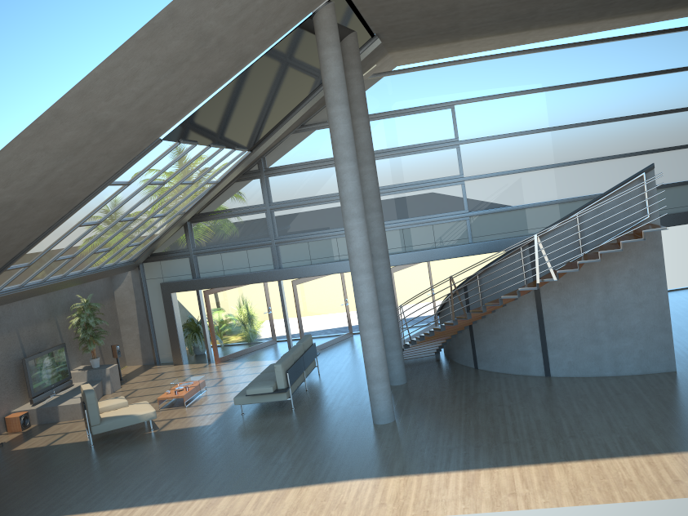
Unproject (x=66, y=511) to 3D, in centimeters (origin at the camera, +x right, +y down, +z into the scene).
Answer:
(-394, 360, 1041)

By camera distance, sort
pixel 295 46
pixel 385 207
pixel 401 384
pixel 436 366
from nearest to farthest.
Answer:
pixel 295 46 < pixel 401 384 < pixel 436 366 < pixel 385 207

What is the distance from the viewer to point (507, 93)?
1743 cm

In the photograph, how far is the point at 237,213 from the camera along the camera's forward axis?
18.9m

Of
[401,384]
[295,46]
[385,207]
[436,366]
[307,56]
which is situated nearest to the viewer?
[295,46]

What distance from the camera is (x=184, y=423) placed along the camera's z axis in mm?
14003

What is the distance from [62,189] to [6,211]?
3.10 feet

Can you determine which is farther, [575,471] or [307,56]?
[307,56]

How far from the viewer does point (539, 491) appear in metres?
8.62

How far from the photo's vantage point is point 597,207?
36.9 feet

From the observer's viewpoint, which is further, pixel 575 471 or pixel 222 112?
pixel 222 112

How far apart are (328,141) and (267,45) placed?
6.62 meters

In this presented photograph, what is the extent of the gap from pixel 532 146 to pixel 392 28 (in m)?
4.89

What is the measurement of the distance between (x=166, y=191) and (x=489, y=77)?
814 centimetres

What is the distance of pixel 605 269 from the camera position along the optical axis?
41.2 feet

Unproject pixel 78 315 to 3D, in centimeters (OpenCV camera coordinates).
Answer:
(-639, 139, 1766)

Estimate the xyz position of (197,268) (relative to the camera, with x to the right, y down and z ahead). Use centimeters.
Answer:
(-394, 27, 1956)

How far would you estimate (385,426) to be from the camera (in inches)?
470

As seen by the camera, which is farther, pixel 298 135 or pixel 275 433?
pixel 298 135

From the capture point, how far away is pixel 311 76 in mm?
14688

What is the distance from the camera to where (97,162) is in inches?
447

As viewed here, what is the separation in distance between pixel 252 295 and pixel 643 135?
36.2 feet

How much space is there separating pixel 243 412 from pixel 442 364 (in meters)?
4.34
